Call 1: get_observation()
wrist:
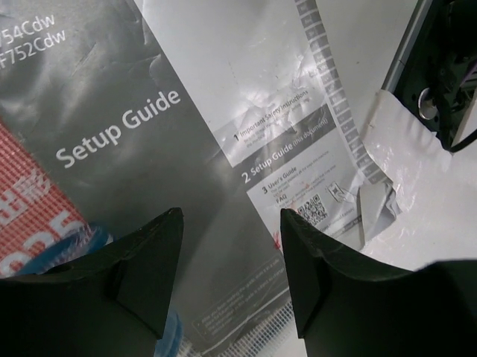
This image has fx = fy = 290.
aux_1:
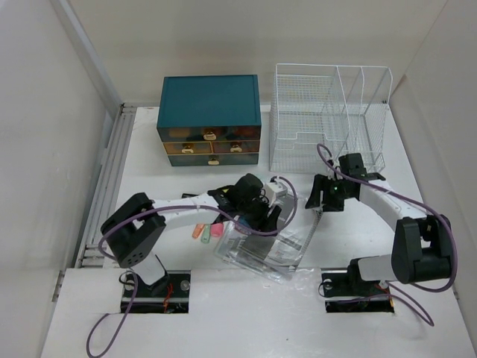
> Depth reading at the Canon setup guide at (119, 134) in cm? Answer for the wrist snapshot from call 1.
15.4 cm
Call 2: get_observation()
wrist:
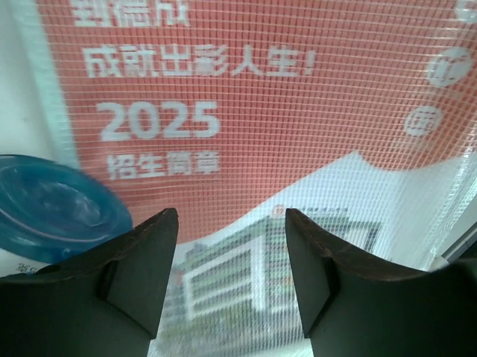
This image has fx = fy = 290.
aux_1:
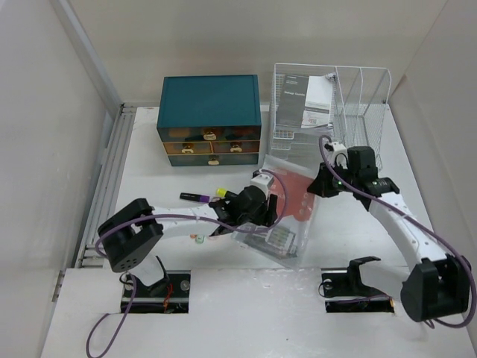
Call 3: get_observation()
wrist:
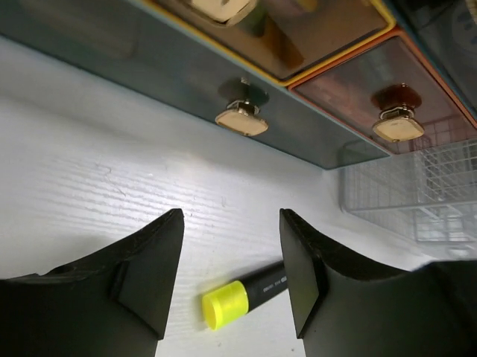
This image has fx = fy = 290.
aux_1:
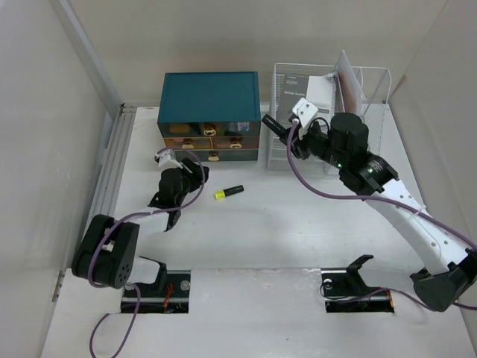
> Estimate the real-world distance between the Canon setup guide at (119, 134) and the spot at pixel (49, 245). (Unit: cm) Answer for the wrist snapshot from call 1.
7.2 cm
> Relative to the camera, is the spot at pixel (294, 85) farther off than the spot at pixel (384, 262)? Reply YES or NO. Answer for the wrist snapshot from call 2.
YES
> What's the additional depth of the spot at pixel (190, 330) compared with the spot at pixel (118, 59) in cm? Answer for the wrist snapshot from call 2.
5.6 cm
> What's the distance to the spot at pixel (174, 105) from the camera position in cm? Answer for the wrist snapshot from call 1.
16.3 cm
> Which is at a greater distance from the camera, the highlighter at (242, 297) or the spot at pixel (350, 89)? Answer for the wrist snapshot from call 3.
the highlighter at (242, 297)
